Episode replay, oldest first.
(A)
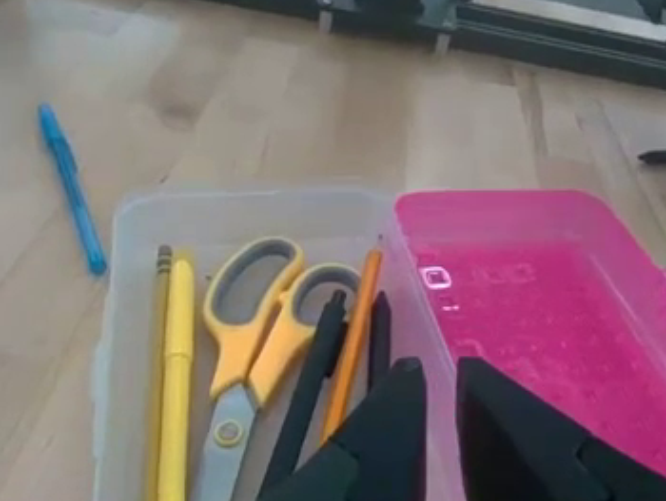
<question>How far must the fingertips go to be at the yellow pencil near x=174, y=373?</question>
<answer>0.171 meters.</answer>
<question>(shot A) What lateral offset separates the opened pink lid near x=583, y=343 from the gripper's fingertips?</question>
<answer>Right by 0.089 meters.</answer>
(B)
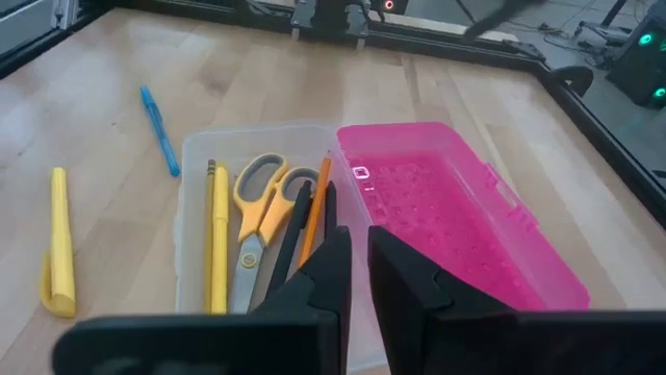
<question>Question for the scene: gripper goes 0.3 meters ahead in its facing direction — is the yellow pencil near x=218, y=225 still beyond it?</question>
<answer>Nope.</answer>
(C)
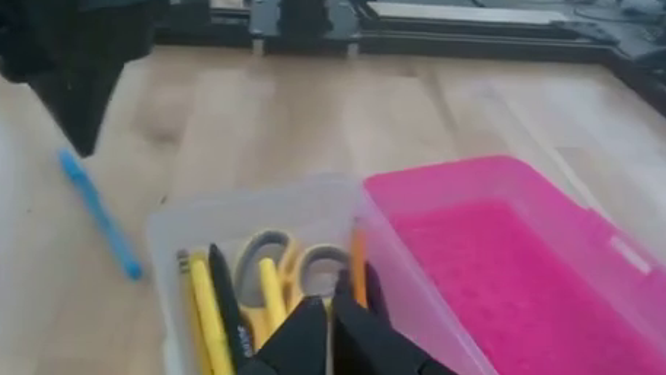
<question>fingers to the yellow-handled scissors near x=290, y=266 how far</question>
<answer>0.174 meters.</answer>
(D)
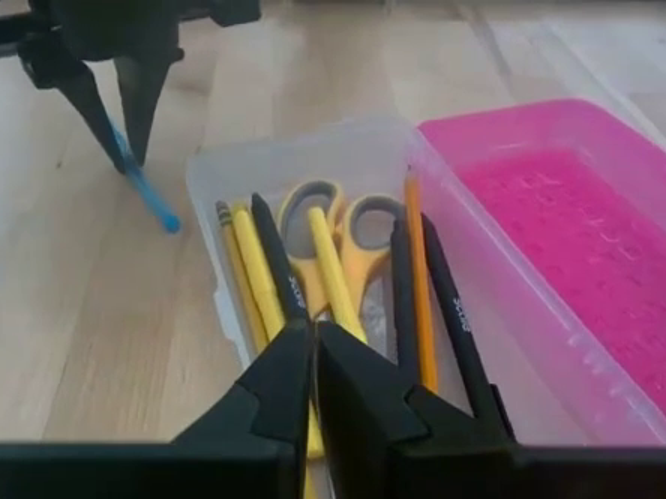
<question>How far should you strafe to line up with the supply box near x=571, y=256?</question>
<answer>Right by 0.154 meters.</answer>
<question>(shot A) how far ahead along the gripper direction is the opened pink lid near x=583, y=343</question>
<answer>0.195 meters.</answer>
